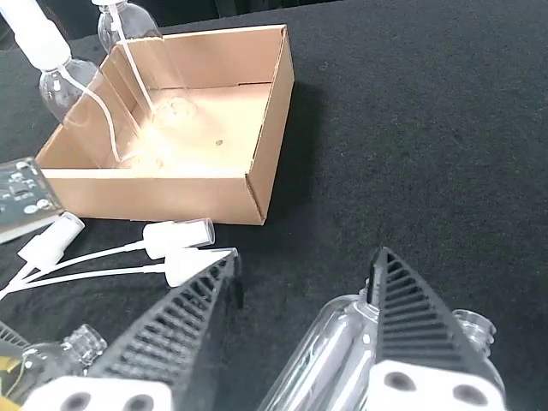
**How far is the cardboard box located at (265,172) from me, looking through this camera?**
28.4 cm.

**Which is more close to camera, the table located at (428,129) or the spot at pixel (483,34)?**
The table located at (428,129).

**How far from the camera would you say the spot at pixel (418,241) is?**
26.1 cm.

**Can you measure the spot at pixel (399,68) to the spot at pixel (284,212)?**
18.4 cm.

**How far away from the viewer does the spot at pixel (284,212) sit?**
29.3 cm.

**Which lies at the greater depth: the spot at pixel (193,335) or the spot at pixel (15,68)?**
The spot at pixel (15,68).

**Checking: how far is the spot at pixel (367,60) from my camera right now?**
37.5 cm.

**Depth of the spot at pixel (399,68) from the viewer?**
36.1 cm.

